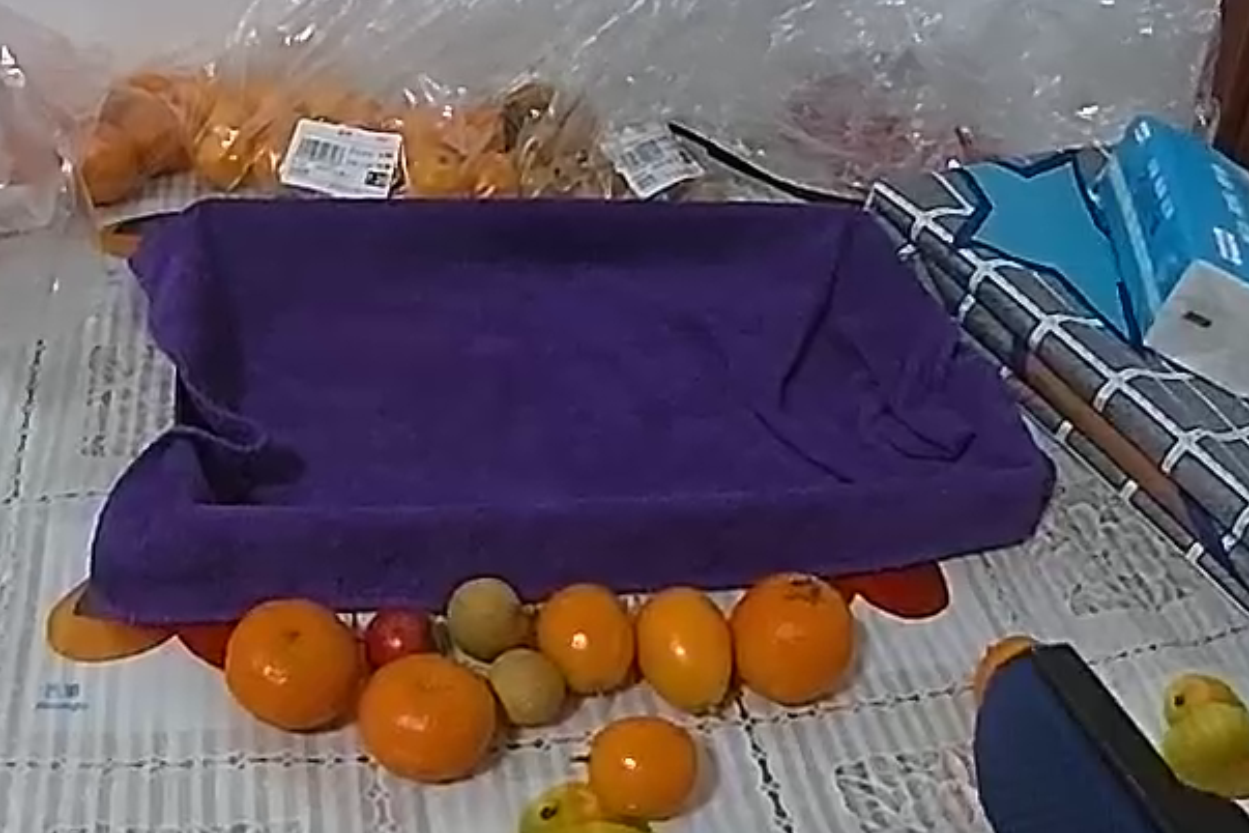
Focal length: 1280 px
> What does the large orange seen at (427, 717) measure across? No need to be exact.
4 cm
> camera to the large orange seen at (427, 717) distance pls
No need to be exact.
36 cm
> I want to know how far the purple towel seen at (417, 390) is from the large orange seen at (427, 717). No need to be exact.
18 cm
